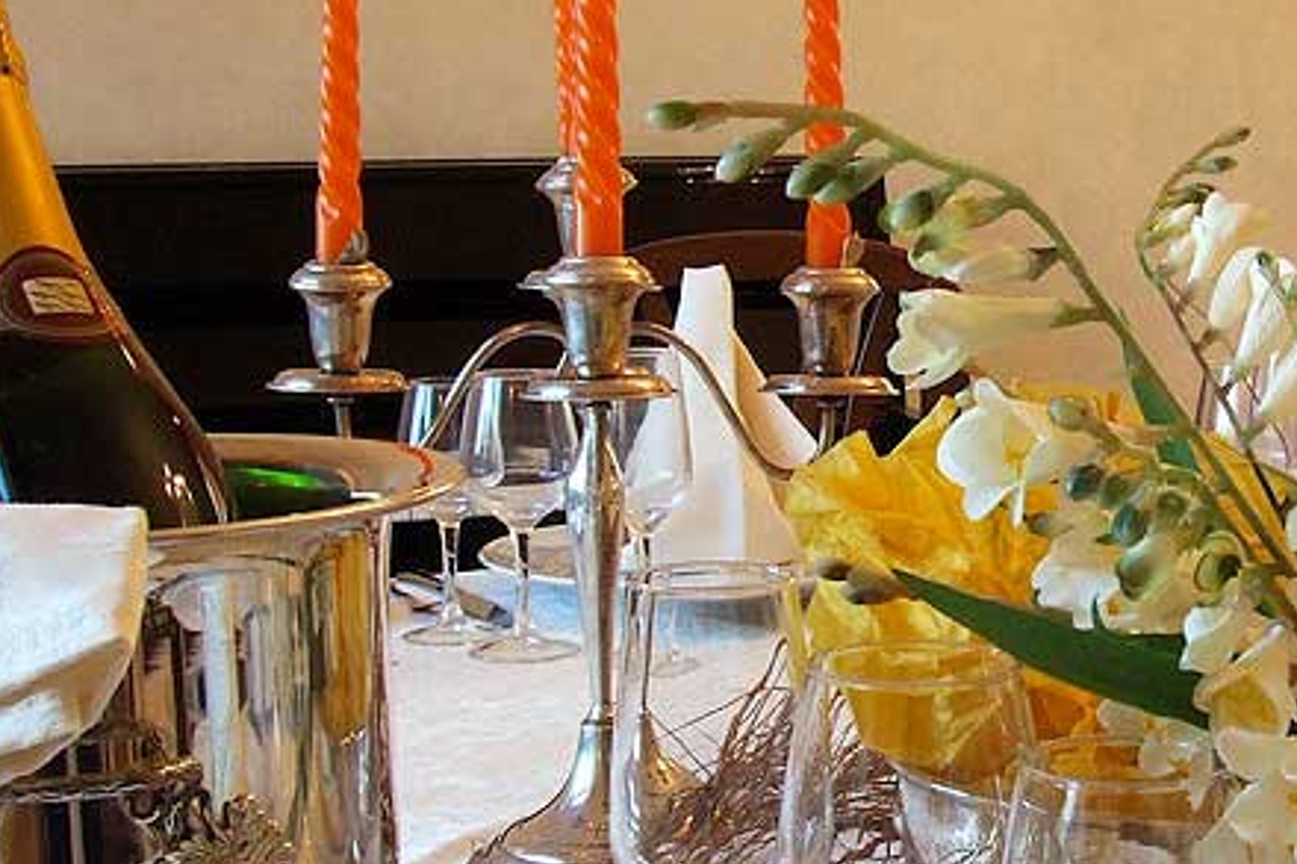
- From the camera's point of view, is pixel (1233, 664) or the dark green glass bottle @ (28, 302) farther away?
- Probably the dark green glass bottle @ (28, 302).
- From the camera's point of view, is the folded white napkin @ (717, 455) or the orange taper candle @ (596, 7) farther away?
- Probably the folded white napkin.
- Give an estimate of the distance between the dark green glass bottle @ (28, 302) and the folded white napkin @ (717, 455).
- Best guess: 67.3 cm.
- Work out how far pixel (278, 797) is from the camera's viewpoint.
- About 97.8 cm.
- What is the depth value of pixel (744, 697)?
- It's 109.9 cm away.
